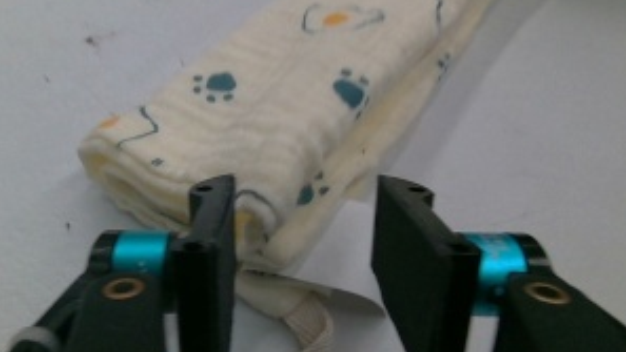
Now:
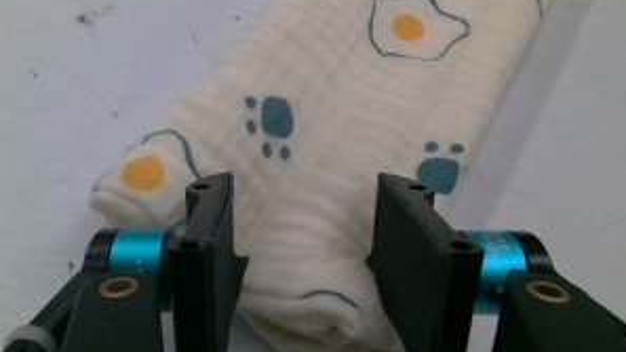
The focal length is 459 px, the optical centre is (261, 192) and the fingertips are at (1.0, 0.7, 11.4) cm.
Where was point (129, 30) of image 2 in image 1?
[128, 52]
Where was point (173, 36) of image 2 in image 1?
[164, 59]
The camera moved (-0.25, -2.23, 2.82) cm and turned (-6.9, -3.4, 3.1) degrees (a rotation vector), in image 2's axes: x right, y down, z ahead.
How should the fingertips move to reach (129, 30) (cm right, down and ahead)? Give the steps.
In image 1: (128, 52)
Lens distortion: small
With the camera's turn undone = (128, 52) rotated by (6.9, 3.4, -3.1) degrees = (143, -1)
Disparity in y = -1 - 30 = -31 px
Pixels from centre = -1 - 192 = -193 px
Depth = (focal length * move down - pixels from centre * move ahead) / disparity = (459 * (-2.23) - (-193) * 2.82) / (-31) = (-1023.57 - (-544.26)) / (-31) = -479.31 / (-31) = 15.5 cm
Right of the camera = (x - centre x) * depth / focal length = (129 - 261) * 15.5 / 459 = -4.5 cm
Down from the camera = (y - centre y) * depth / focal length = (30 - 192) * 15.5 / 459 = -5.5 cm
Offset = (right, down, depth) - fingertips = (-4.5, -5.5, 15.5) - (1.0, 0.7, 11.4) = (-5.5, -6.2, 4.1) cm
Would closing now pinch that exact spot? no
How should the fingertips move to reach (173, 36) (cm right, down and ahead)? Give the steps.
In image 1: (164, 59)
Lens distortion: small
With the camera's turn undone = (164, 59) rotated by (6.9, 3.4, -3.1) degrees = (180, 4)
Disparity in y = 4 - 36 = -32 px
Pixels from centre = 4 - 192 = -188 px
Depth = (focal length * move down - pixels from centre * move ahead) / disparity = (459 * (-2.23) - (-188) * 2.82) / (-32) = (-1023.57 - (-530.16)) / (-32) = -493.41 / (-32) = 15.4 cm
Right of the camera = (x - centre x) * depth / focal length = (173 - 261) * 15.4 / 459 = -3.0 cm
Down from the camera = (y - centre y) * depth / focal length = (36 - 192) * 15.4 / 459 = -5.2 cm
Offset = (right, down, depth) - fingertips = (-3.0, -5.2, 15.4) - (1.0, 0.7, 11.4) = (-4.0, -5.9, 4.0) cm
Would closing now pinch that exact spot? no
